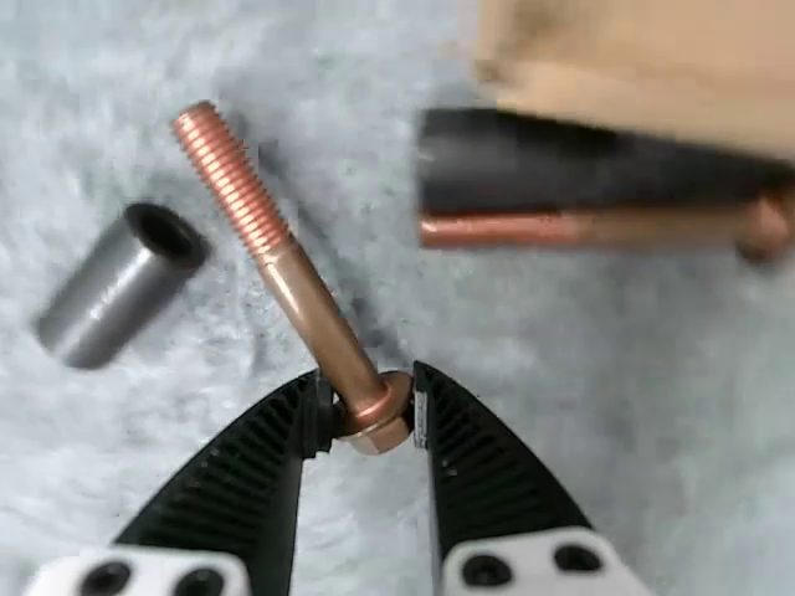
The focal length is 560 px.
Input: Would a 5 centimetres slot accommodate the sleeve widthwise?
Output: yes
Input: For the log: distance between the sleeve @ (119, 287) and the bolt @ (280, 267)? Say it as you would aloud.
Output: four centimetres
